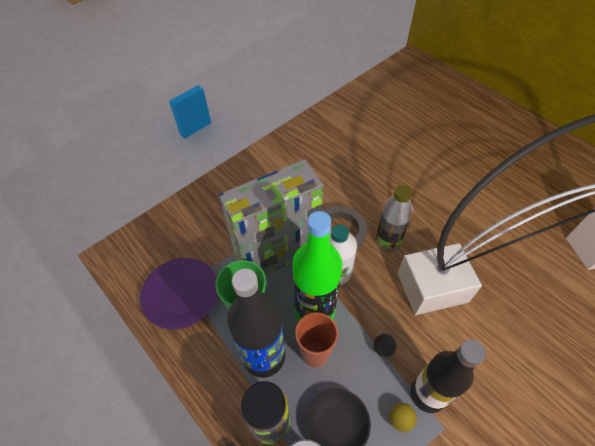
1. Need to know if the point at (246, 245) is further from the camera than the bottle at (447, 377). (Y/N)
Y
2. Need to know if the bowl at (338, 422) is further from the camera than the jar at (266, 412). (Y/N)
Y
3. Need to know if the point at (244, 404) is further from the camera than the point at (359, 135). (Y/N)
N
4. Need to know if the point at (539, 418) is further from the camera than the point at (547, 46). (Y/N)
N
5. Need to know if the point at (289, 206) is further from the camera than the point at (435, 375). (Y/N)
Y
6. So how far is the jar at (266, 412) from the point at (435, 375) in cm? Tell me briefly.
Approximately 23.9 cm.
